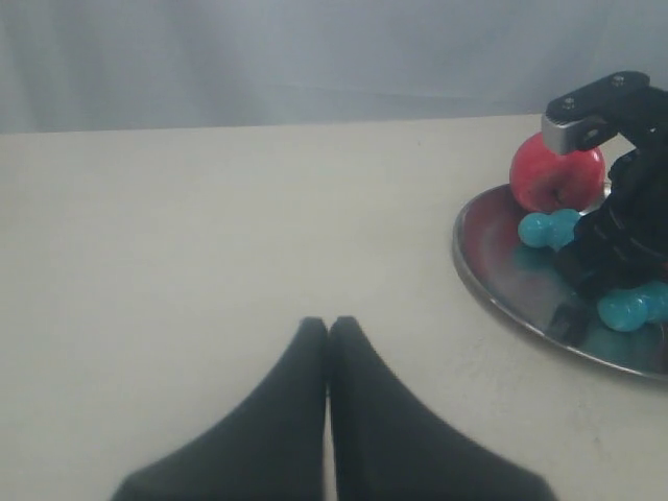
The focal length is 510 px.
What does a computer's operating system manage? Its hardware and running programs.
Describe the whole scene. A pale tabletop fills most of the view, with a plain greyish surface behind it. On the right, a dark round dish holds a red round object and some teal objects, with a black mechanical device over them. Two dark gripper fingers point up from the bottom edge, and the left part of the table is empty.
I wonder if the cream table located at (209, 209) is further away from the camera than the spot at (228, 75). No.
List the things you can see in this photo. There is a pale table, a dark round plate or tray, a red round object, teal rounded objects, a black mechanical device and dark gripper fingers.
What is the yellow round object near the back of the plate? The round object there is red, not yellow, and it looks like an apple or a ball.
